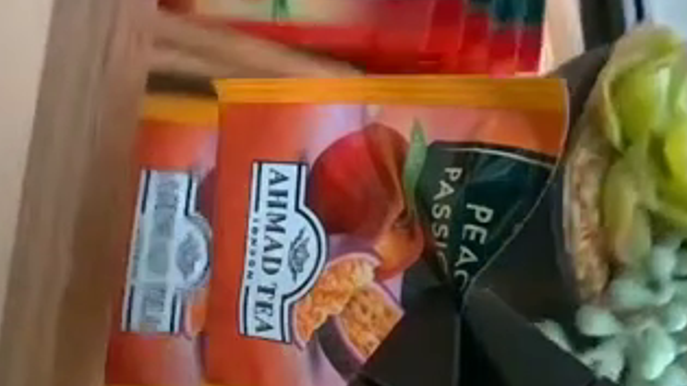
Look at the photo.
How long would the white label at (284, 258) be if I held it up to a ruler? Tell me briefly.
1.3 in, roughly.
